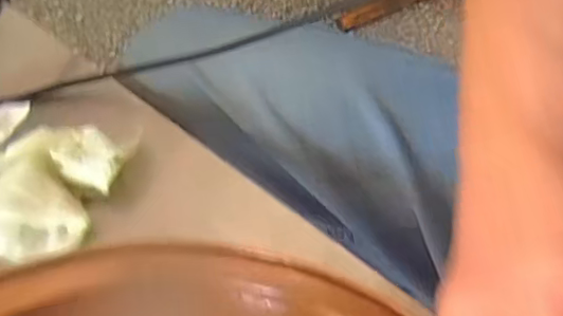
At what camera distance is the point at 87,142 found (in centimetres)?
35.3

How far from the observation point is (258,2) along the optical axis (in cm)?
114.1

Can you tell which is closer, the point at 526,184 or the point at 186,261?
the point at 526,184

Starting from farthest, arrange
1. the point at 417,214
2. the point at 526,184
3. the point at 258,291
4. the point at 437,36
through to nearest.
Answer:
the point at 437,36 → the point at 417,214 → the point at 258,291 → the point at 526,184

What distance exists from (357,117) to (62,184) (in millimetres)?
176

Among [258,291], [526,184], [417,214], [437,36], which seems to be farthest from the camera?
[437,36]

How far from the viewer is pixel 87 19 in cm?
116.2

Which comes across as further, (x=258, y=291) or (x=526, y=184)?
(x=258, y=291)

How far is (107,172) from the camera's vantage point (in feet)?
1.149

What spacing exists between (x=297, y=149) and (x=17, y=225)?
16.3cm

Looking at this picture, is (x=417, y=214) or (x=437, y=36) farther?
(x=437, y=36)

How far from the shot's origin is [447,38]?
41.83 inches

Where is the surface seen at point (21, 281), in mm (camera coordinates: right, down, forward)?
(-99, 46, 259)

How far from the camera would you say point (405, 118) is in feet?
1.308

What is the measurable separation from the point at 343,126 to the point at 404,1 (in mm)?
768

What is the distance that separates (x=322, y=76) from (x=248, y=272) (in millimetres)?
152

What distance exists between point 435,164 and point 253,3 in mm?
808

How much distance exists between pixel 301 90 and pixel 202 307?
164 millimetres

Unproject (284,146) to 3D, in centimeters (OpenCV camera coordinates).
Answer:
(0.3, -0.8, 40.5)

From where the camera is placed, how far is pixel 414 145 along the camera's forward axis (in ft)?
1.310

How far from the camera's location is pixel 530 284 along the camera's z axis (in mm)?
225

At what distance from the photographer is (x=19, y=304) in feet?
0.829

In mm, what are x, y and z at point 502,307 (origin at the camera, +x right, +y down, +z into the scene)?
(79, 53, 227)
